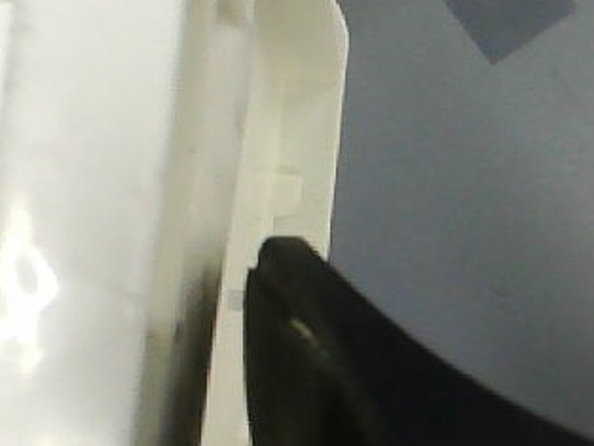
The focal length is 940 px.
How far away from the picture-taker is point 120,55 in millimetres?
98

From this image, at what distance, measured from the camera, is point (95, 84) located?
0.317 feet

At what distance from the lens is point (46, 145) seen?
0.094 m

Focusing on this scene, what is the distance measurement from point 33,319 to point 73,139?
0.019m

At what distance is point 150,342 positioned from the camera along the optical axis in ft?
0.303

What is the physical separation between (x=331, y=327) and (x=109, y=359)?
0.075 ft

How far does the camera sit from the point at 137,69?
3.85 inches

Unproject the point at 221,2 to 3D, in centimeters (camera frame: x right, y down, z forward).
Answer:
(-1.0, -2.8, 12.1)

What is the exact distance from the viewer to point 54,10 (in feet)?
0.325

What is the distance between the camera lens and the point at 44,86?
9.6 centimetres

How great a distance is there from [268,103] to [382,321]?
145mm

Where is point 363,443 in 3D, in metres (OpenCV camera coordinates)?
(0.005, 0.018, 0.077)

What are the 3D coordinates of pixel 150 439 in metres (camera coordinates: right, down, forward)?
(-0.014, 0.021, 0.092)

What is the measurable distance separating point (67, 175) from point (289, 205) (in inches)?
5.59

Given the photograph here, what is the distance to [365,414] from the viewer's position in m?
0.079

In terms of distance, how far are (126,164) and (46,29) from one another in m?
0.017

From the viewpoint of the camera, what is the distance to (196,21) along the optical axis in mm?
106
